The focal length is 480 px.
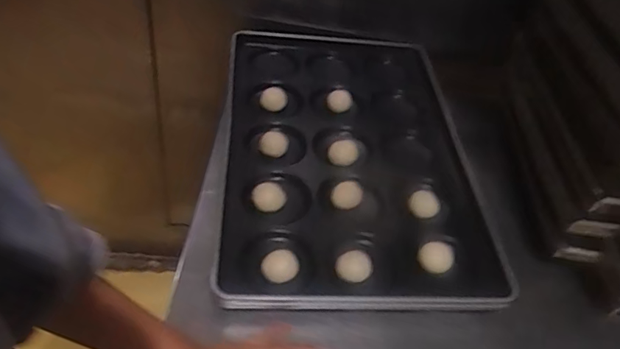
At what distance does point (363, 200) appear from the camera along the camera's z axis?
0.75m

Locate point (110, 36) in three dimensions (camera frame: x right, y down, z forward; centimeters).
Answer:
(-40.0, -27.7, 97.0)

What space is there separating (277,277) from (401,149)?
0.36 metres

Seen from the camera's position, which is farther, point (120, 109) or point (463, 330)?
point (120, 109)

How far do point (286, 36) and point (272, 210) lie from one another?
45.2cm

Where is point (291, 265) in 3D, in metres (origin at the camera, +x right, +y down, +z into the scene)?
(-0.024, 0.121, 0.642)

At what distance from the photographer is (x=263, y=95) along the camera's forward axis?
0.90 m

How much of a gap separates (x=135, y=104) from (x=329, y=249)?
1.919ft

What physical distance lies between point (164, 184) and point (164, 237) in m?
0.12

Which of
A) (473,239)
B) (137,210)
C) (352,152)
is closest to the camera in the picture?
(473,239)

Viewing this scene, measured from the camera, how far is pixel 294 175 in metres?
0.80

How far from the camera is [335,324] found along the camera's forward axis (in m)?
0.65

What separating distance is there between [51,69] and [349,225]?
70.3 centimetres

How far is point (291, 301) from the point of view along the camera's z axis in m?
0.59

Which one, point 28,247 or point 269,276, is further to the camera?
point 269,276

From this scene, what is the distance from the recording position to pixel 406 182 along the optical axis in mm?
785

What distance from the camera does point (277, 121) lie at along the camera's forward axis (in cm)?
87.5

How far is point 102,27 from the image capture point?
963 mm

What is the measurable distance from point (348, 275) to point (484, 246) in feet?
0.71

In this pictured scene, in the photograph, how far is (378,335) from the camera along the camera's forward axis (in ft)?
2.10

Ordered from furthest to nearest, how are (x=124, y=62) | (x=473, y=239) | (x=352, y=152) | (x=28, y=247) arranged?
(x=124, y=62) > (x=352, y=152) > (x=473, y=239) > (x=28, y=247)

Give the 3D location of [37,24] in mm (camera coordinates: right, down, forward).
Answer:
(-537, -296, 953)

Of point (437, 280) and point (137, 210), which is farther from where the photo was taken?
point (137, 210)
